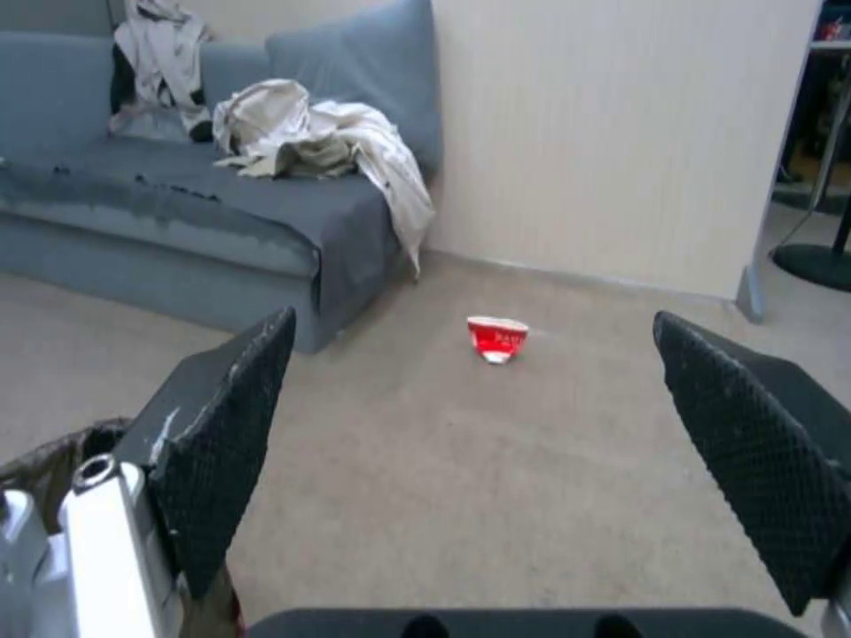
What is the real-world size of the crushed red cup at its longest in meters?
0.135 metres.
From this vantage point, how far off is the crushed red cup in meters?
1.127 metres.
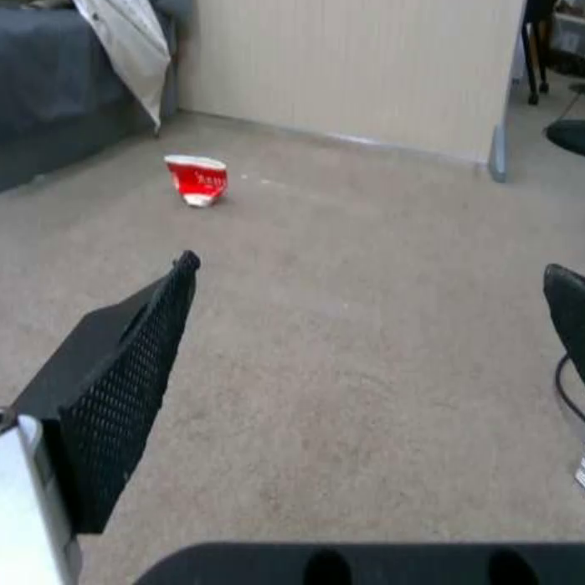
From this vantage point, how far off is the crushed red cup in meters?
0.974 metres.
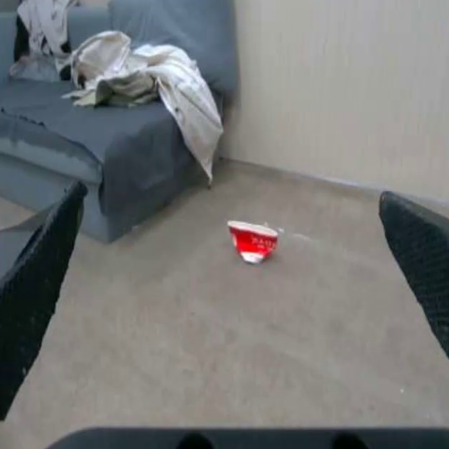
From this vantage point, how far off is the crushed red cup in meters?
1.044 metres.
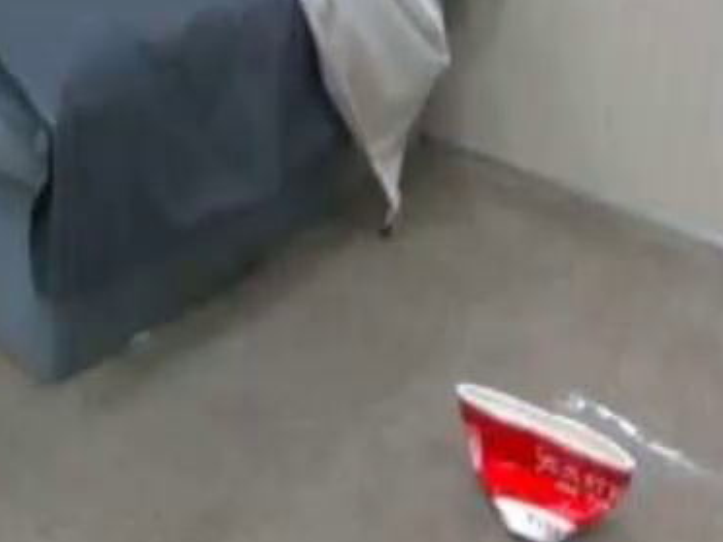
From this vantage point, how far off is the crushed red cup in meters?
0.817 metres.
